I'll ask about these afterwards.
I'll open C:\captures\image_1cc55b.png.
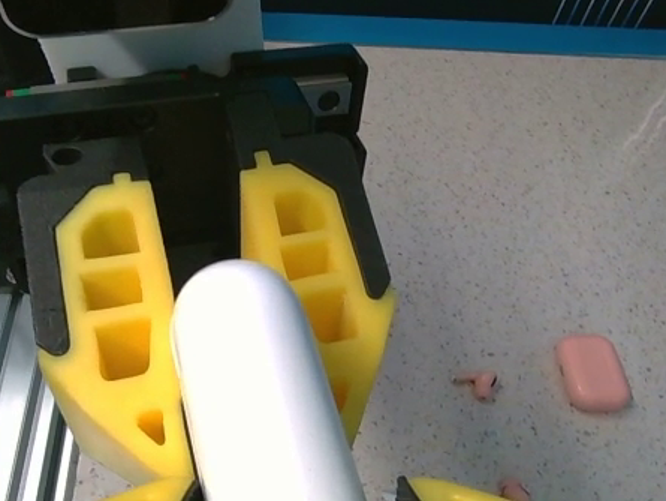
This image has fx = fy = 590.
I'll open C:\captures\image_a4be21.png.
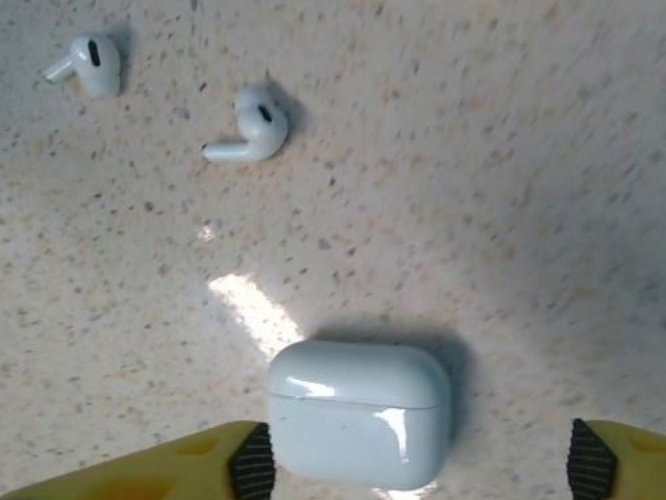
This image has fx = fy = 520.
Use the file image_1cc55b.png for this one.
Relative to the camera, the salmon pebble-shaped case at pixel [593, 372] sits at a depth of 0.42 m.
